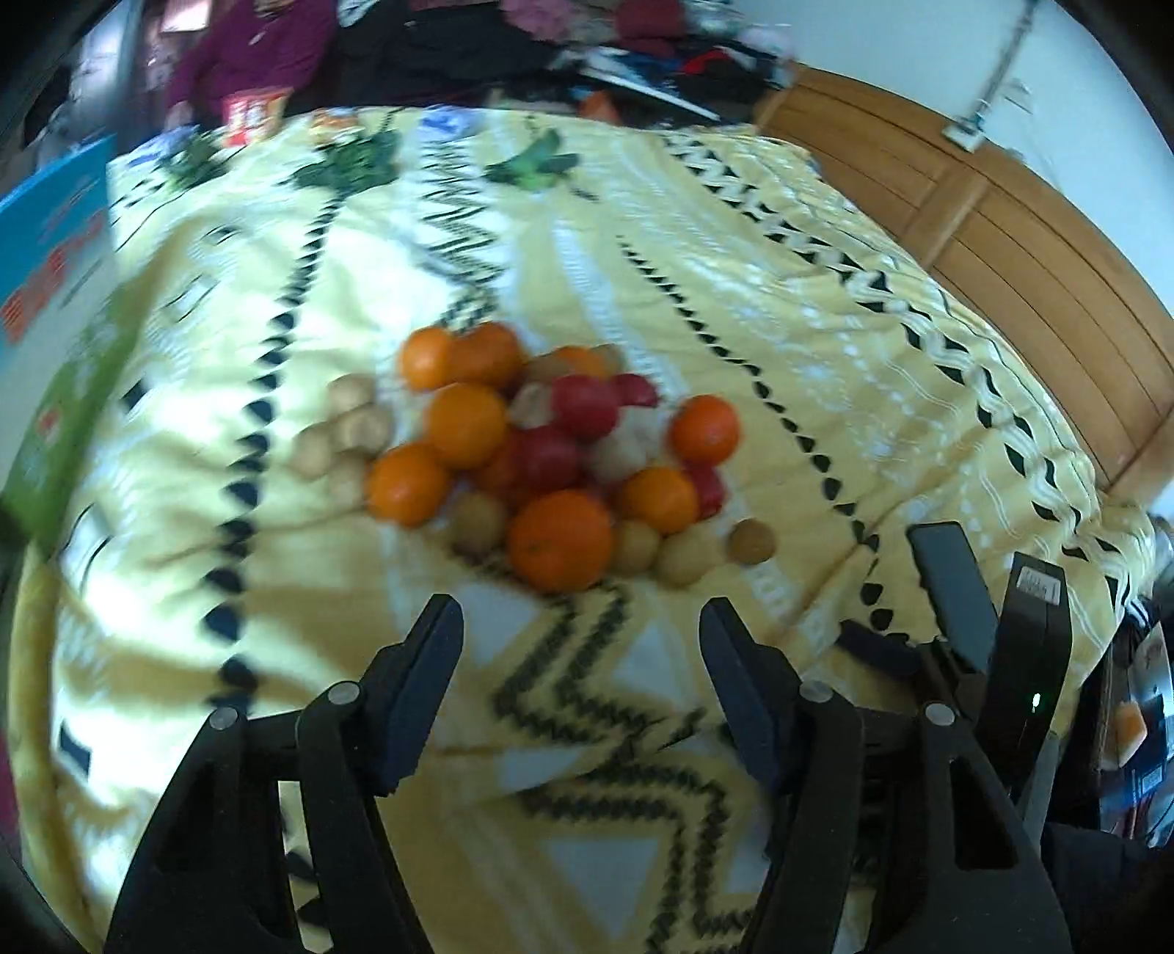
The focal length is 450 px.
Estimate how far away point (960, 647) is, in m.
0.208
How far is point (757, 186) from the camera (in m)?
0.653
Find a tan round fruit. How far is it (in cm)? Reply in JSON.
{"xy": [752, 544], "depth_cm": 21.0}
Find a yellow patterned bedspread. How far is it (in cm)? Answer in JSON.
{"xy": [706, 253], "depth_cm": 47.3}
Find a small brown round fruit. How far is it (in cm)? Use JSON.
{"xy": [637, 544], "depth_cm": 19.2}
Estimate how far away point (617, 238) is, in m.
0.423
